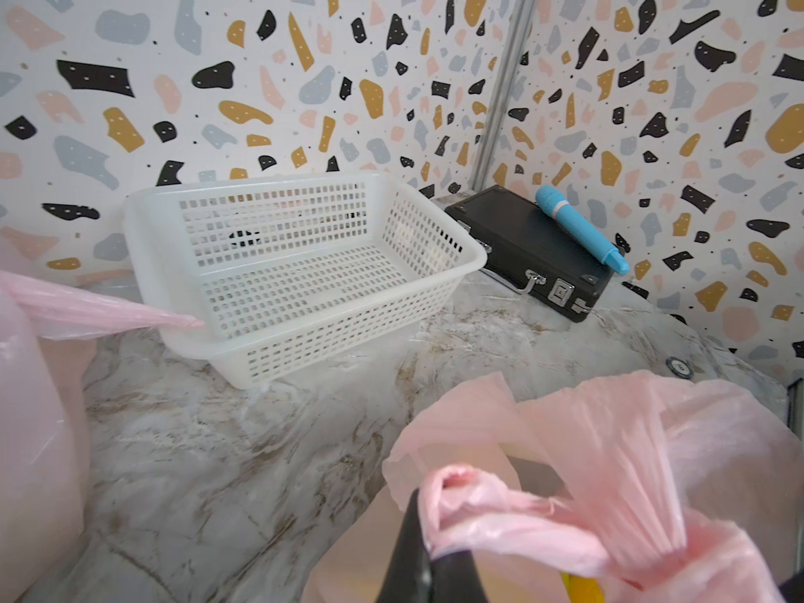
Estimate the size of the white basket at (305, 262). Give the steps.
Physical size: about 33.1 cm
Opposite edges: (141, 292), (483, 265)
Size in pixels = sqrt((483 - 141)^2 + (292 - 265)^2) = 343 px
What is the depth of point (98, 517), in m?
0.251
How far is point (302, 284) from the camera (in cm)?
46.4
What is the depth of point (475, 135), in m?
0.781
